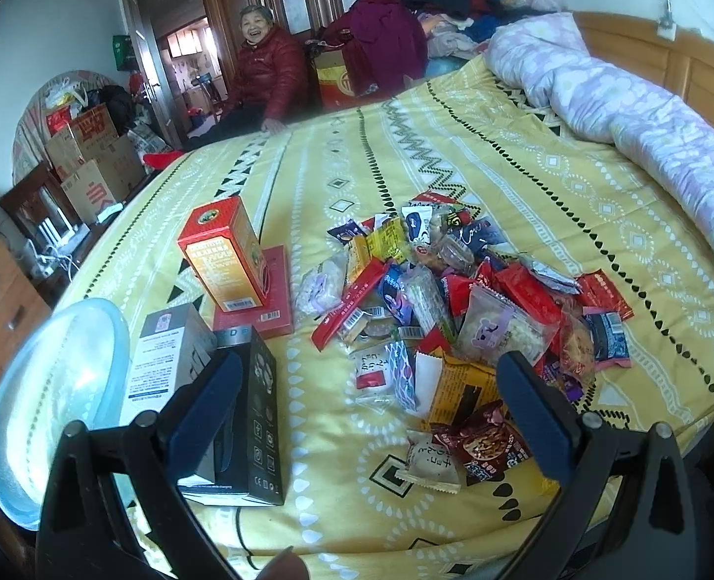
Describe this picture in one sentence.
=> A pile of packaged snacks and several boxes sit on a yellow patterned bedspread, with a smiling person in a red jacket in the background and black gripper jaws in the foreground.
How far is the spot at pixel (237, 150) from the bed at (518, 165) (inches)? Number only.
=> 37.2
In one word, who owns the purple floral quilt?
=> Unknown.
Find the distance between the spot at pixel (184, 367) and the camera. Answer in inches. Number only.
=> 8.7
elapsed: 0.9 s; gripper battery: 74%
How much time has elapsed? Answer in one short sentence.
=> The elapsed time is 0.9 s.
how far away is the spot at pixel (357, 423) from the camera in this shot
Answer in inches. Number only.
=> 12.0
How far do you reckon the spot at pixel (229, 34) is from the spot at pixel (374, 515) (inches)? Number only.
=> 92.4
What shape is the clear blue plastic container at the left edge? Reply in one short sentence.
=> It has a rounded, oval shape.
